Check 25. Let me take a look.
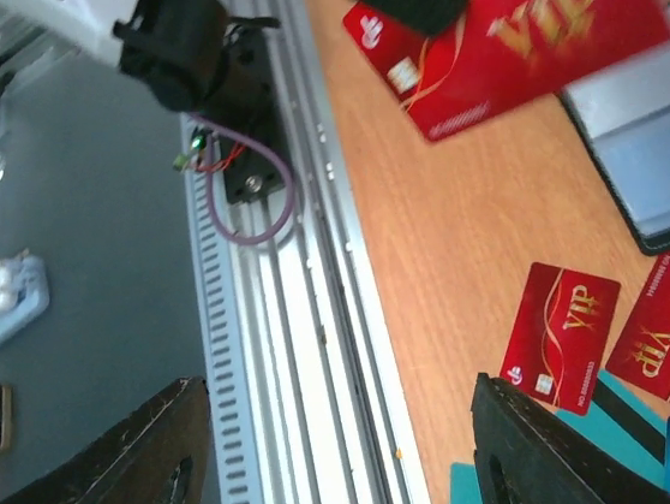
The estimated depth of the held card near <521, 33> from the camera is 4.6 inches.
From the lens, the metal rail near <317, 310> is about 15.2 inches away.
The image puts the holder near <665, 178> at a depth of 11.1 inches.
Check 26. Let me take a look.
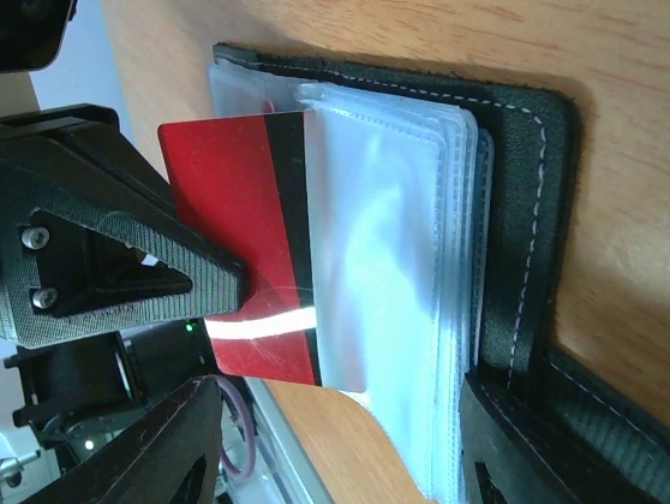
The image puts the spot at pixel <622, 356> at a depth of 2.7 inches.
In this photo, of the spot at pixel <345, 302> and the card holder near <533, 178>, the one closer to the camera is the card holder near <533, 178>.
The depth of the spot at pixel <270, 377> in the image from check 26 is 6.1 inches.
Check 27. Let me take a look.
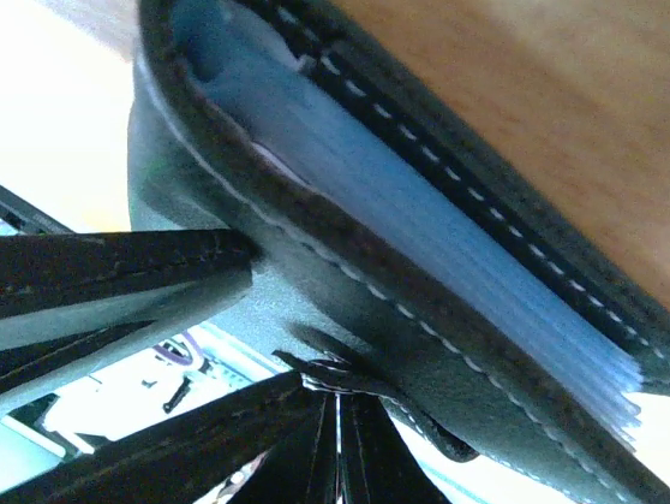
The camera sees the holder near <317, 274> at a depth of 2.1 inches.
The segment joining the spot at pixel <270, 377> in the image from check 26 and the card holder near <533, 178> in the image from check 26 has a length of 4.4 inches.
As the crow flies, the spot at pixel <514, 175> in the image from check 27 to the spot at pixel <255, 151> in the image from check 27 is 1.0 inches.
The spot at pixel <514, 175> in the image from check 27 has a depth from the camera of 1.7 inches.
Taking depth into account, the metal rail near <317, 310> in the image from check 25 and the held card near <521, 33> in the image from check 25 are 11.6 inches apart.
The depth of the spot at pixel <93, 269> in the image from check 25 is 20.4 inches.
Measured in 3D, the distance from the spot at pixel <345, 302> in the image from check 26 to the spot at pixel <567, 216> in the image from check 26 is 2.6 inches.
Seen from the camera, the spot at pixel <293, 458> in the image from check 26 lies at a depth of 12.2 inches.
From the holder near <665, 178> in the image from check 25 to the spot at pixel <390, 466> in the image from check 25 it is 10.1 inches.
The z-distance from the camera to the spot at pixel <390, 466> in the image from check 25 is 13.0 inches.
